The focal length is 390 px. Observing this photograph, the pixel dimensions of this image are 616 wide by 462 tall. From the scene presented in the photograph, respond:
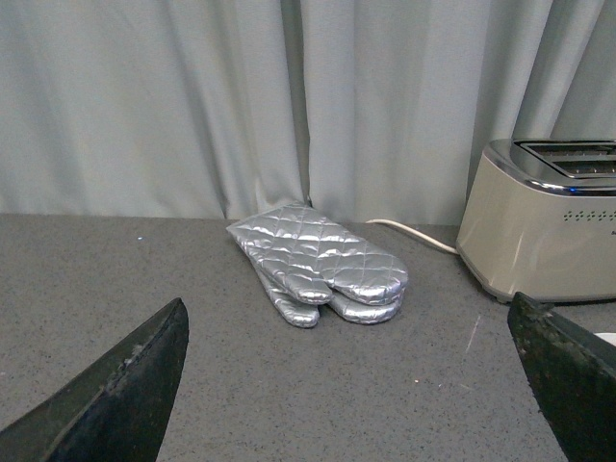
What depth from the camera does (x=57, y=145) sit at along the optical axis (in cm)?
61.6

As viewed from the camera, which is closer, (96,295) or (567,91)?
(96,295)

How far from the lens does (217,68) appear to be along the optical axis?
55.5 centimetres

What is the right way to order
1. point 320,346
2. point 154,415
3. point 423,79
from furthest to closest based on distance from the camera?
1. point 423,79
2. point 320,346
3. point 154,415

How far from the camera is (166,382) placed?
85 mm

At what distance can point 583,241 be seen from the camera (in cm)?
44.5

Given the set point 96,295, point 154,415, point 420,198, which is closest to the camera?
point 154,415

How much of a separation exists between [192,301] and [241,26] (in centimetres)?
37.0

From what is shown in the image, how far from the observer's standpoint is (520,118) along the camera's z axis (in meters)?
0.59

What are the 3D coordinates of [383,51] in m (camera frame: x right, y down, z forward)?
(0.107, -0.261, 0.539)

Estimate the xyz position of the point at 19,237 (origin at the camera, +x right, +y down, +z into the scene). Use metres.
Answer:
(-0.470, 0.000, 0.621)

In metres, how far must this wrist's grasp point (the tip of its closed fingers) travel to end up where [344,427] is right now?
0.31

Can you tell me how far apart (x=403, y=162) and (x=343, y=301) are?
0.27m

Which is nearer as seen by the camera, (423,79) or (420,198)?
(423,79)

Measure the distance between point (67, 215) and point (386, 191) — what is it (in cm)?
56.8

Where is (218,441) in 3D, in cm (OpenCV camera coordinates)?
(-8.2, 18.7, 34.9)

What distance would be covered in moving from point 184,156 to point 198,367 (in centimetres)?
35.1

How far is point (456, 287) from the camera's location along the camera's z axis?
1.793ft

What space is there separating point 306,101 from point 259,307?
0.31 meters

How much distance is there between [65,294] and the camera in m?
0.51

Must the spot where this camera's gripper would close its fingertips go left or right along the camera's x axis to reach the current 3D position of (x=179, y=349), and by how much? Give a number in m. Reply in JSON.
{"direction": "left", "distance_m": 0.041}

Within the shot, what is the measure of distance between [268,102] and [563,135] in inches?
18.64

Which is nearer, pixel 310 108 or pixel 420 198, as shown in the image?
pixel 310 108

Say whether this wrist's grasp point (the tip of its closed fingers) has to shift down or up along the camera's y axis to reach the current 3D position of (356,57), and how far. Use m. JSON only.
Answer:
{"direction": "up", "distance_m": 0.273}

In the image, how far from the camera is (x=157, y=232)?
0.65 m

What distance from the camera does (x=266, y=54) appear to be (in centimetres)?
52.4

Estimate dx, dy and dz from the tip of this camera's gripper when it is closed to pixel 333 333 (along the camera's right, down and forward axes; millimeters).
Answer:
(21, 99, 365)
